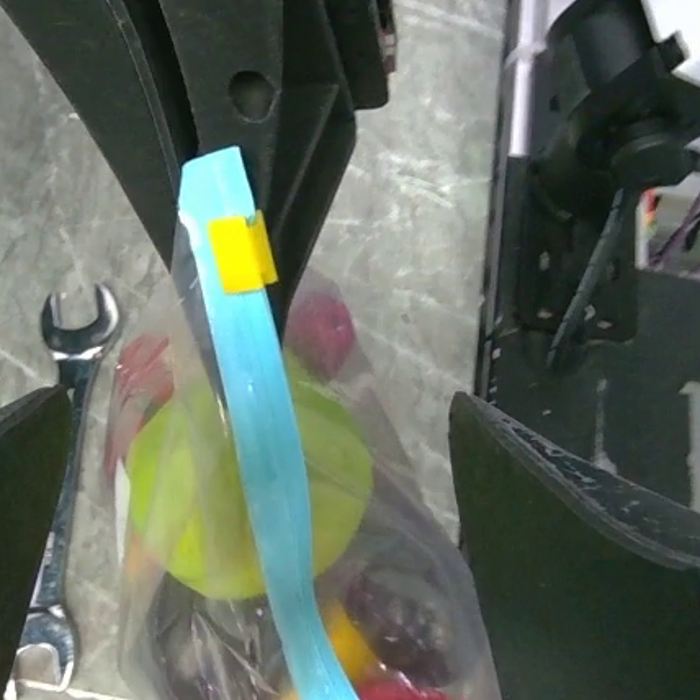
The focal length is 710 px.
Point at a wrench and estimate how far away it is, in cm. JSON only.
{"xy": [79, 345], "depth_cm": 41.3}
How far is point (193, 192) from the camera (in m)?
0.13
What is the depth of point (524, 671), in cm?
9.8
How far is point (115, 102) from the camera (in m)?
0.13
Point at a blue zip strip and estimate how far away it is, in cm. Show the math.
Location: (215, 185)
Edges: (234, 443), (298, 429)
Apparent size = √((298 - 234)² + (443 - 429)²) = 66 px
True size ≈ 1.3 cm
Depth = focal length · true size / apparent size = 710 · 1.3 / 66 = 14.0 cm
